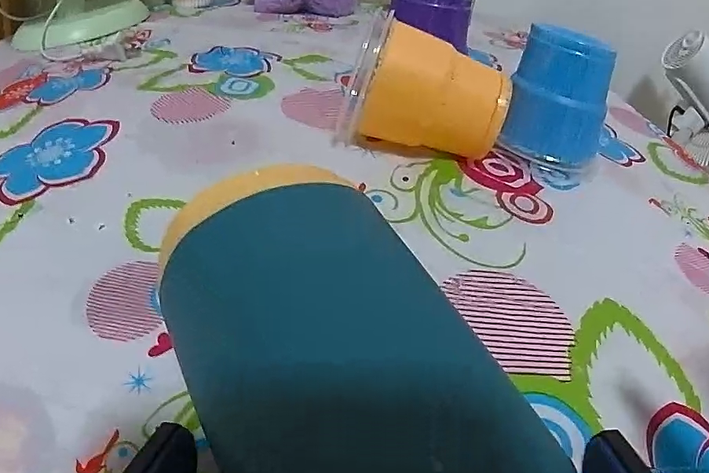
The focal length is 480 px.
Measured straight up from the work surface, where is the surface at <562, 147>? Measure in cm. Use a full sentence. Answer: Measured up from the work surface, the surface at <562, 147> is at 2.1 cm.
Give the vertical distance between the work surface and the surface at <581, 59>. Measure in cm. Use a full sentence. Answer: The surface at <581, 59> is 7.3 cm above the work surface.
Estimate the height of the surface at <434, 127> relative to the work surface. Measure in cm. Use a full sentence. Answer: Measured up from the work surface, the surface at <434, 127> is at 2.3 cm.
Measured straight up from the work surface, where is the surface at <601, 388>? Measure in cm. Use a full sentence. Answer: Measured up from the work surface, the surface at <601, 388> is at 0.0 cm.
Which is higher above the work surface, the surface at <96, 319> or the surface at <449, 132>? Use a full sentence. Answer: Of the surface at <96, 319> and the surface at <449, 132>, the surface at <449, 132> is higher.
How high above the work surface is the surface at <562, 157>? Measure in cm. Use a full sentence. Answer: Relative to the work surface, the height of the surface at <562, 157> is 1.5 cm.
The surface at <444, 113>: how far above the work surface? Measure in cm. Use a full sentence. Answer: Measured up from the work surface, the surface at <444, 113> is at 3.3 cm.
